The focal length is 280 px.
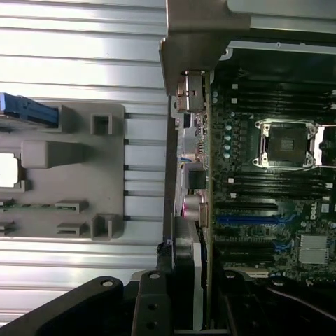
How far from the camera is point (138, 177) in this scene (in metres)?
0.431

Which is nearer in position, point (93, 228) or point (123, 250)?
point (93, 228)

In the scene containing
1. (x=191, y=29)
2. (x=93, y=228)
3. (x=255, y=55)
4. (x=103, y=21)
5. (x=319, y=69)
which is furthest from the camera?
(x=103, y=21)

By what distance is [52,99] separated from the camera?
0.424 m

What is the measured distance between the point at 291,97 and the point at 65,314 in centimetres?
41.1

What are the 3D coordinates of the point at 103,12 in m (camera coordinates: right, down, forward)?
(-0.096, -0.233, 0.416)

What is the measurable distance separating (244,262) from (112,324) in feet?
1.179

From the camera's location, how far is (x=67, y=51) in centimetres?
42.0

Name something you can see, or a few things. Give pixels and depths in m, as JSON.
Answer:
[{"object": "motherboard", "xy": [288, 209], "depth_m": 0.413}, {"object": "gpu", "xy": [189, 270], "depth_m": 0.112}]

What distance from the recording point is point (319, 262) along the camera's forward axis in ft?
1.358

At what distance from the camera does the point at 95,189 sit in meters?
0.428

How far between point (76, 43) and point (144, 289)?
1.372 ft

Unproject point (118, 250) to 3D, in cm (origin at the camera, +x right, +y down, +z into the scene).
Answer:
(-7.8, 13.2, 43.9)

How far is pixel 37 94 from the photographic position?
42.5 centimetres

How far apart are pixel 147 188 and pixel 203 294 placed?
32.3cm

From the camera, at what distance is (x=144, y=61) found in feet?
1.376

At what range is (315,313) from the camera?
3.31 inches

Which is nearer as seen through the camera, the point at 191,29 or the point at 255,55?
the point at 191,29
